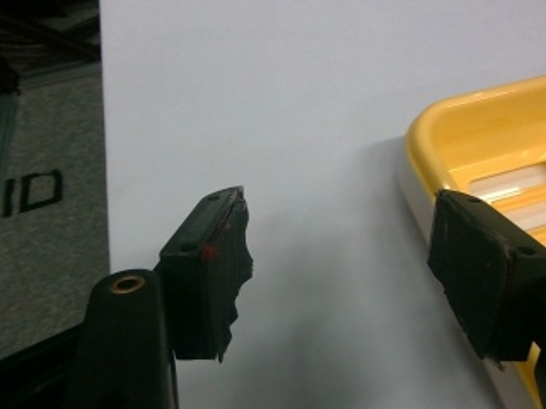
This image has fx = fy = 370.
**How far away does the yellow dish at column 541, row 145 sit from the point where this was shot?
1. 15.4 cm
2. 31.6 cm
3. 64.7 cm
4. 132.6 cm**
1. 15.4 cm

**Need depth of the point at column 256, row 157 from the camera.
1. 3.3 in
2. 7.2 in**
2. 7.2 in

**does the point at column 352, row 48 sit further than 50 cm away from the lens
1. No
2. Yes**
1. No

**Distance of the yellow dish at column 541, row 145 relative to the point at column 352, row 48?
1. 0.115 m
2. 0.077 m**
1. 0.115 m

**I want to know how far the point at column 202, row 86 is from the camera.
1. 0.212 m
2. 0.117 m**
1. 0.212 m

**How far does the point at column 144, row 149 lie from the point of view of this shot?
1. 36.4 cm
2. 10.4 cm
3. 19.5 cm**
3. 19.5 cm

